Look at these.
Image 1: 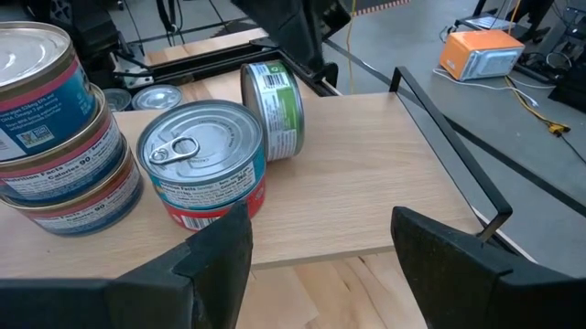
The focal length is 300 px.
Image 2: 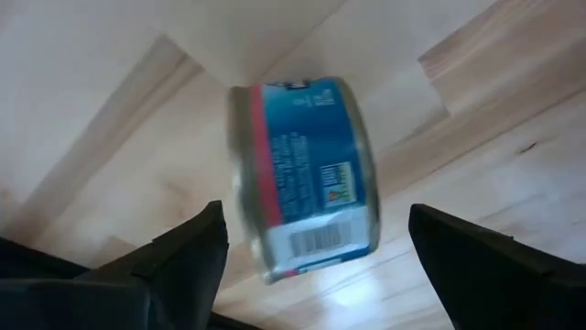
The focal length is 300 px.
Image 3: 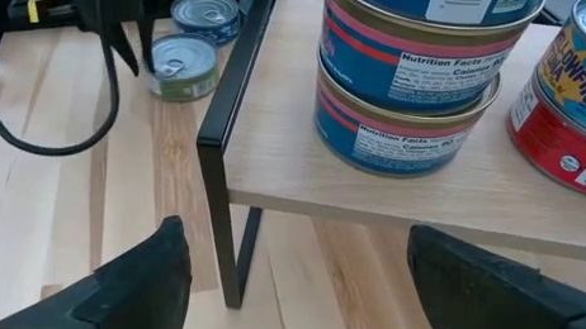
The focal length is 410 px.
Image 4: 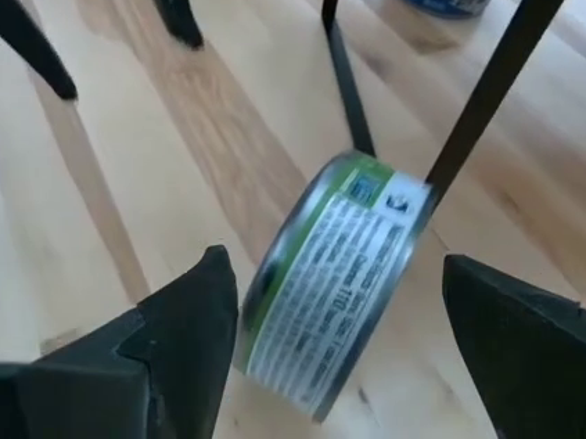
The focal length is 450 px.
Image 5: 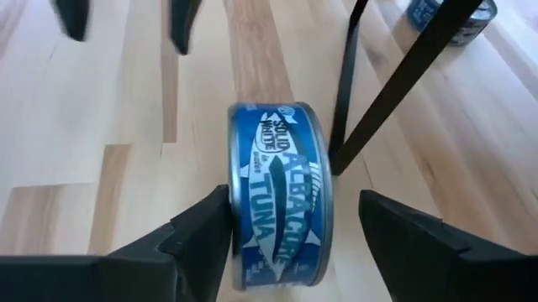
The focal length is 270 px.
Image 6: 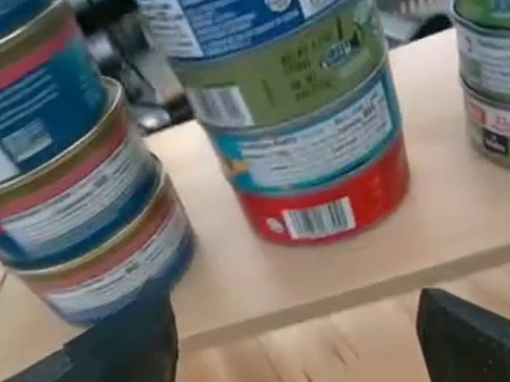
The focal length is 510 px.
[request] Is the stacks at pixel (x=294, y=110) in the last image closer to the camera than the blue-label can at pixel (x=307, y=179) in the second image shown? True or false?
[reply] false
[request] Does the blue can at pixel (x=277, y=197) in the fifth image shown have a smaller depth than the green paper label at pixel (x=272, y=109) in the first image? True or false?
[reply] true
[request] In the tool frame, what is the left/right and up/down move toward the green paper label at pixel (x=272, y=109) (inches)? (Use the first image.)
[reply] left by 1.1 in and up by 0.7 in
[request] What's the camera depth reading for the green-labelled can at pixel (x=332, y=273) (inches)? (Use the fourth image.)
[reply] about 4.4 in
